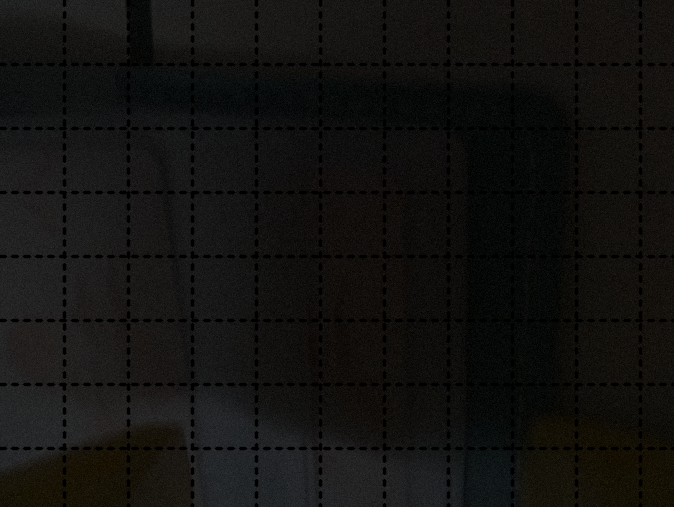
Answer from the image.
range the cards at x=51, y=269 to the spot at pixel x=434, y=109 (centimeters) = 6.2
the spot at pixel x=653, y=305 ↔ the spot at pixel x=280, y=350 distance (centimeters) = 4.6
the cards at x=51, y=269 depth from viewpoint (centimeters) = 11.2
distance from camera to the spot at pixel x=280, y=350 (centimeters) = 10.2
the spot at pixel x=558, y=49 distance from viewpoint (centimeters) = 7.9
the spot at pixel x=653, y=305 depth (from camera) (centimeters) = 8.6
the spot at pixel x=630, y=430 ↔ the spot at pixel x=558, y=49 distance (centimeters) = 4.6
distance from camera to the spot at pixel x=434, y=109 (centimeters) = 8.6
